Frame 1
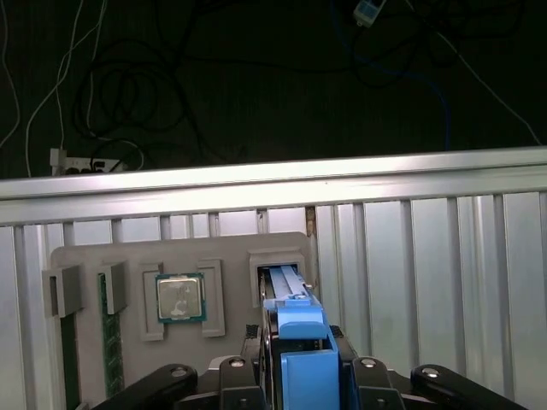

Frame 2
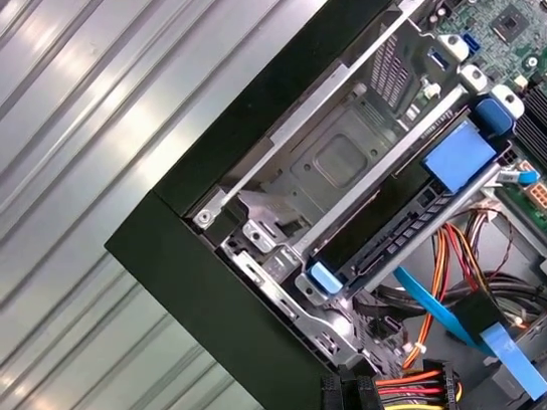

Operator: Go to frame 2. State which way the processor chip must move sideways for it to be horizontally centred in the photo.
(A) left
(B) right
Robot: A
